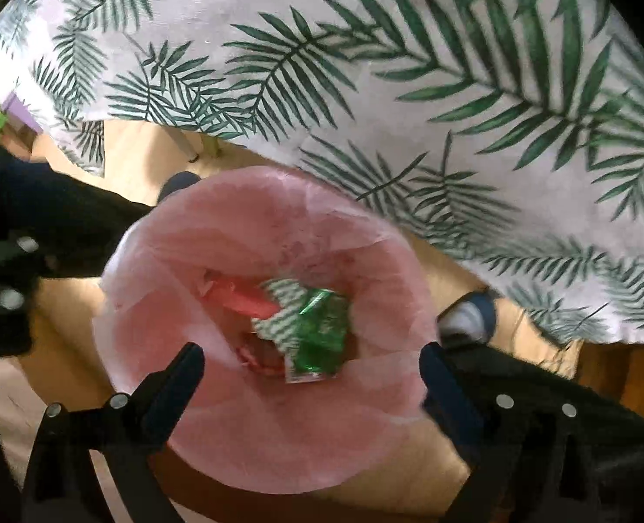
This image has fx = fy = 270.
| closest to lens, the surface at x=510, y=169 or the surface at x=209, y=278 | the surface at x=510, y=169 |
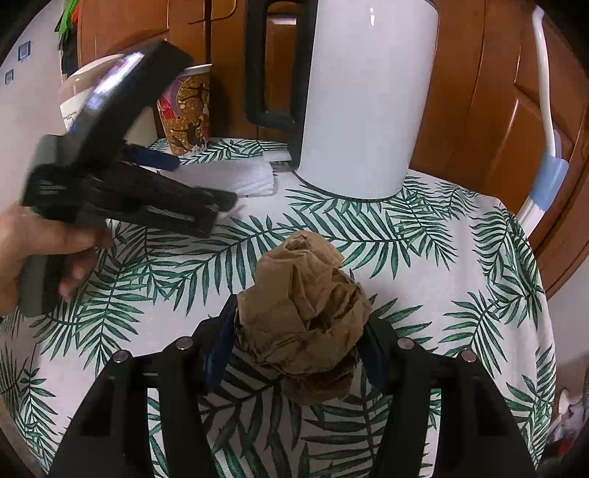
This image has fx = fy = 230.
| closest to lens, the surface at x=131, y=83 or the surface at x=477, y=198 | the surface at x=131, y=83 |
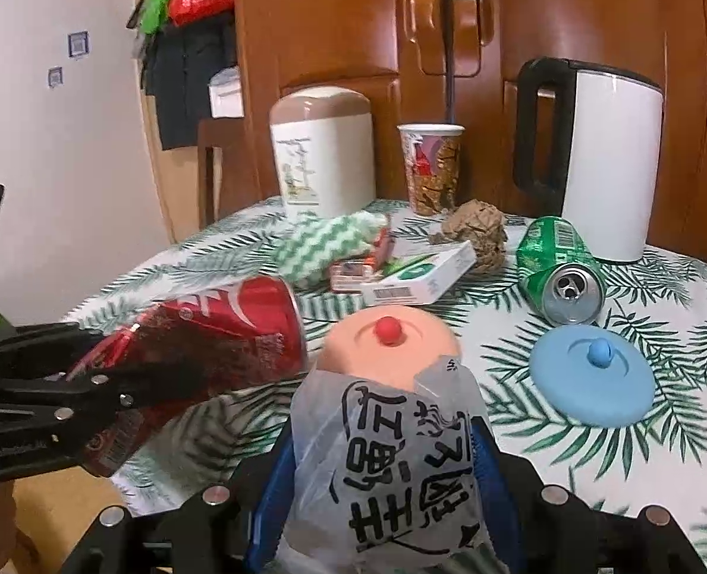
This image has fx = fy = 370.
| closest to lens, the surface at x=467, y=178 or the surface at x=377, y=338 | the surface at x=377, y=338 |
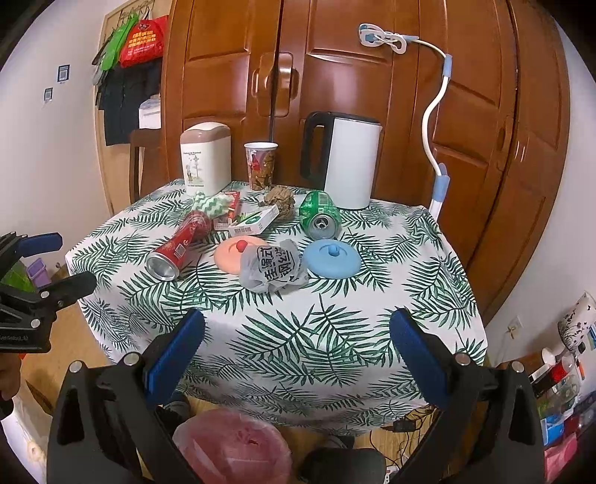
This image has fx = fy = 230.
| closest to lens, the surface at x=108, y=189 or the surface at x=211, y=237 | the surface at x=211, y=237 |
